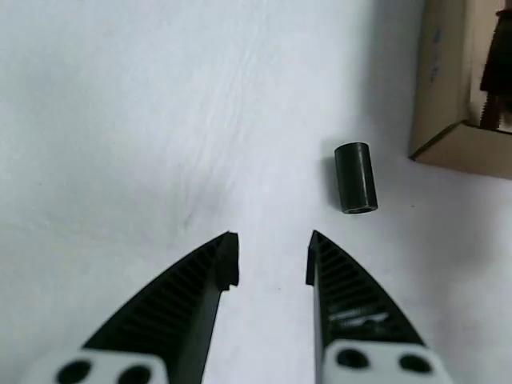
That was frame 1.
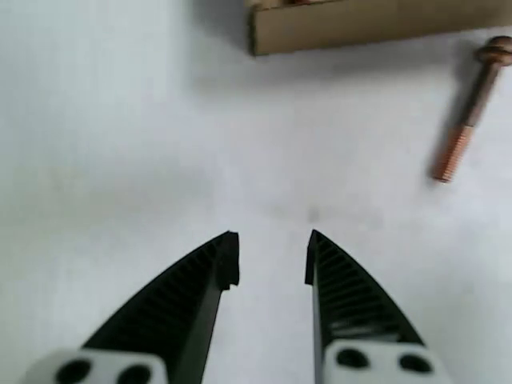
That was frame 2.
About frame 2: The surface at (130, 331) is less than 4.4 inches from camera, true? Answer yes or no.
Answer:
Yes.
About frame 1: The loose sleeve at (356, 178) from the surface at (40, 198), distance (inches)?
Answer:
6.7
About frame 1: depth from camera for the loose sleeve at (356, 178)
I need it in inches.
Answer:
7.3
